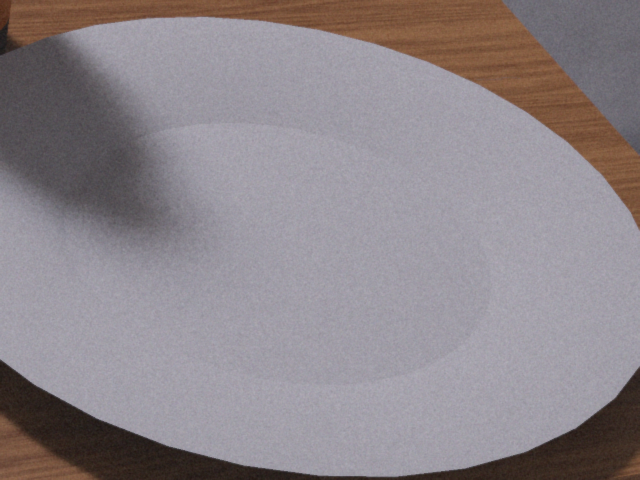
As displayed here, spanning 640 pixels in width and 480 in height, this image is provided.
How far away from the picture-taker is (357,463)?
0.539 m

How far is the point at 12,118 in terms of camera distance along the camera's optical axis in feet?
2.119

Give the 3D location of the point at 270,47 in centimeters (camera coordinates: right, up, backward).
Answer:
(-1.7, 6.7, -70.8)

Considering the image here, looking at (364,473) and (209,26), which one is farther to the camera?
(209,26)

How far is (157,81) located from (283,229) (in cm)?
7.9

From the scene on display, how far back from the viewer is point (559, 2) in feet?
5.878

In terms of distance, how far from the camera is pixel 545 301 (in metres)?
0.622

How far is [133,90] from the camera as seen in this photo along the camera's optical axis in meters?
0.676

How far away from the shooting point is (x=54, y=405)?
0.559 m

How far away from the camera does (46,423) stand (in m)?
0.552

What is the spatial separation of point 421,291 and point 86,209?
0.347 ft

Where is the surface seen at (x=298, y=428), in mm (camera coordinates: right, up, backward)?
(-6, -51, -550)

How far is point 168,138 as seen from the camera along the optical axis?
2.189 ft

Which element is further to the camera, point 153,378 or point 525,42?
point 525,42

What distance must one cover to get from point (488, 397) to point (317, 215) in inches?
3.94

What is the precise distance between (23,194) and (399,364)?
0.414 ft

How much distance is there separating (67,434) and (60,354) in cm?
2.2

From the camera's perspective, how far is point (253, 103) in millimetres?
689

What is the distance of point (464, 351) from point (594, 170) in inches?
4.16

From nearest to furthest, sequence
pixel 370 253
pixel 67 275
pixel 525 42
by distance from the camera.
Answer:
pixel 67 275
pixel 370 253
pixel 525 42

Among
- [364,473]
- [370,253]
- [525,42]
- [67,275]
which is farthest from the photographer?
[525,42]

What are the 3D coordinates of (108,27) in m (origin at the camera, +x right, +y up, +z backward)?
(-0.072, 0.072, -0.695)
